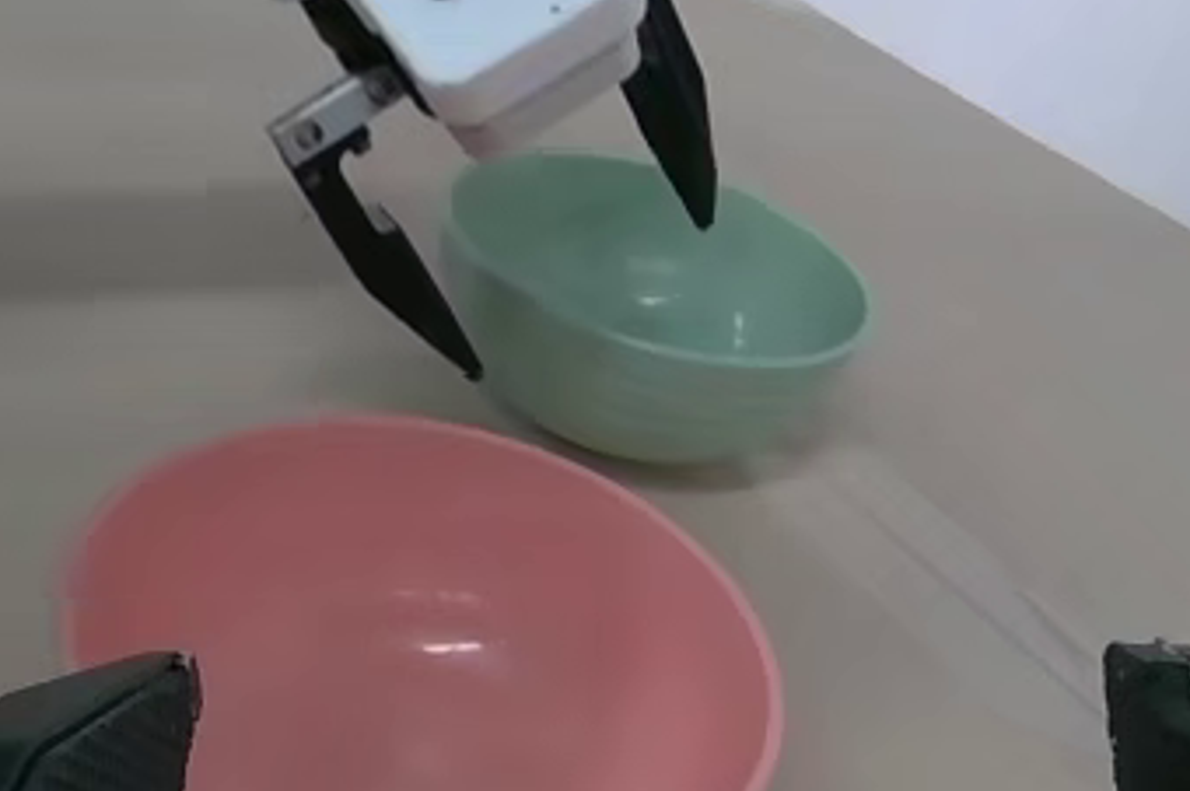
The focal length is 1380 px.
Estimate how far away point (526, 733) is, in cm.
30.0
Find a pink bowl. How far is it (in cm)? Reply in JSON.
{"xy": [491, 719], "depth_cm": 30.2}
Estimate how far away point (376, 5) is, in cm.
28.6
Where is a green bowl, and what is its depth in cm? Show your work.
Pixel: (670, 383)
Edges: (450, 260), (837, 368)
Size in the image = sqrt((837 - 450)^2 + (368 - 260)^2) = 402 px
Physical size ≈ 11.2 cm
Distance from the camera = focal length * physical size / size in the image = 1380 * 11.2 / 402 = 38.4 cm
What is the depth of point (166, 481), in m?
0.270
